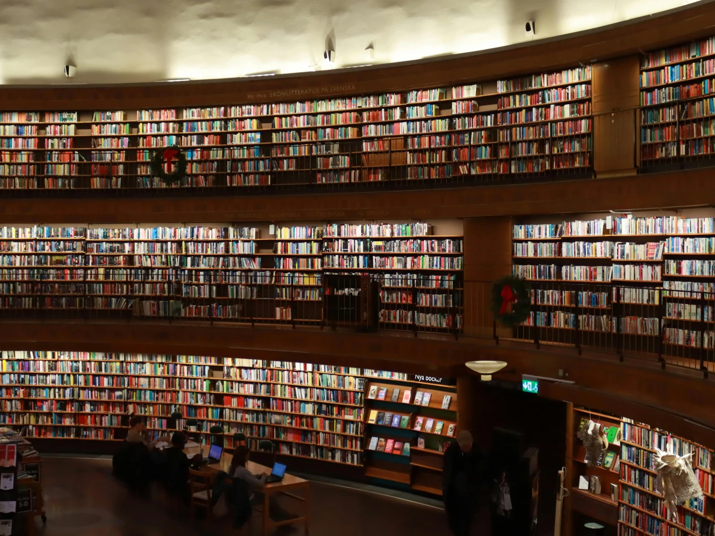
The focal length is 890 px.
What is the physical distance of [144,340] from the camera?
12.1 metres

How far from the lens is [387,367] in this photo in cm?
1020

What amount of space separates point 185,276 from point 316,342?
2.82 meters

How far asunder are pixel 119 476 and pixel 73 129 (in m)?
5.11

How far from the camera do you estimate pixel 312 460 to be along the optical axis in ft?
38.1

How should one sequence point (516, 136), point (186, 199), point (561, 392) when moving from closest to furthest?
point (561, 392) < point (516, 136) < point (186, 199)

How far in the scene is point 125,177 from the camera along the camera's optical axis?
1285cm

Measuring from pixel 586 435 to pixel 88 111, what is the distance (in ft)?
28.1

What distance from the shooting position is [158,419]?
41.6 ft

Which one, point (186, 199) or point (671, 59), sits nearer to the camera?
point (671, 59)

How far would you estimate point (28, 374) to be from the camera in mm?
12978

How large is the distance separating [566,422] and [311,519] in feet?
9.63

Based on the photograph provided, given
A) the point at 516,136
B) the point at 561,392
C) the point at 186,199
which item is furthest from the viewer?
the point at 186,199

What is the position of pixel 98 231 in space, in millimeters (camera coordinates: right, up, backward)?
(-3725, 524, -12955)

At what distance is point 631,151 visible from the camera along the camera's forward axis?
29.7ft

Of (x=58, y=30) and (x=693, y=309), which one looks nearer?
(x=693, y=309)

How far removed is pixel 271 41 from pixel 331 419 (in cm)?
502

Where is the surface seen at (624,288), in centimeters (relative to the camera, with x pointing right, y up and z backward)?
(276, -21, -903)

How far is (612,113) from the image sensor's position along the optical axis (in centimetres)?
909

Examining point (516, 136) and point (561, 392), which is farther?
point (516, 136)

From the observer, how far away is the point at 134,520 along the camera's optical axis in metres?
9.50

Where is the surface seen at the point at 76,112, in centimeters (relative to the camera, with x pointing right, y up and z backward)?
(-407, 225, -1308)

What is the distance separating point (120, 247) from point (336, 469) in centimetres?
450
